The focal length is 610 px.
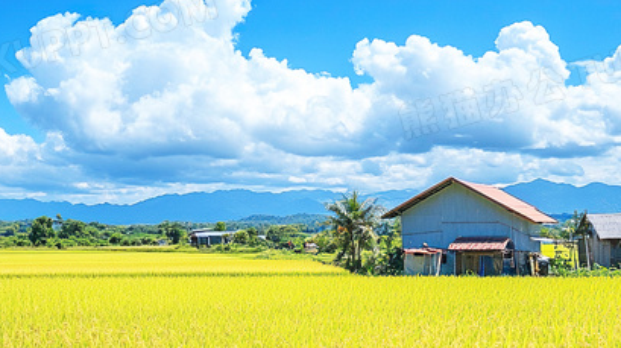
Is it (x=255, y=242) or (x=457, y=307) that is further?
(x=255, y=242)

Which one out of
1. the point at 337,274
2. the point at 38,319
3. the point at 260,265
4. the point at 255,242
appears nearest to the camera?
the point at 38,319

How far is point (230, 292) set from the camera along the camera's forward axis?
16.8 meters

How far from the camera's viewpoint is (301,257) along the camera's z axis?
4768 cm

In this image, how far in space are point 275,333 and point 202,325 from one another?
1.89m

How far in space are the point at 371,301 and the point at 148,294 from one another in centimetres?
640

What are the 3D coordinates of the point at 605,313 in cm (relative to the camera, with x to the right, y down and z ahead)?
(556, 267, 1169)

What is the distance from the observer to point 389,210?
3418 centimetres

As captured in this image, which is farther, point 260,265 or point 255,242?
point 255,242

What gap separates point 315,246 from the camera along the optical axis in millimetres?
71867

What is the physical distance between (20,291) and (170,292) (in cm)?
491

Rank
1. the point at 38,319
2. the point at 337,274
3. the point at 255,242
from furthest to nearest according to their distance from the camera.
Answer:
1. the point at 255,242
2. the point at 337,274
3. the point at 38,319

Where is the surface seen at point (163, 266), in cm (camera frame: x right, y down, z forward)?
(-821, 521, 3364)

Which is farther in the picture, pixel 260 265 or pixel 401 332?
pixel 260 265

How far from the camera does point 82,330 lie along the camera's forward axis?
33.1ft

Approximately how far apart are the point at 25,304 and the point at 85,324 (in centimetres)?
421

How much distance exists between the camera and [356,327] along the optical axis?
9850 mm

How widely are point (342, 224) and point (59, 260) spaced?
2095 cm

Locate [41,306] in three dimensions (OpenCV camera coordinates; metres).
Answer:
(-6.31, 3.12, 14.05)

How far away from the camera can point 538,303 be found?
44.2 feet

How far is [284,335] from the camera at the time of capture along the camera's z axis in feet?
29.4

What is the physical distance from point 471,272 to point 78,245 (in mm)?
60185

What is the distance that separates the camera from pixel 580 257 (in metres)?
41.2
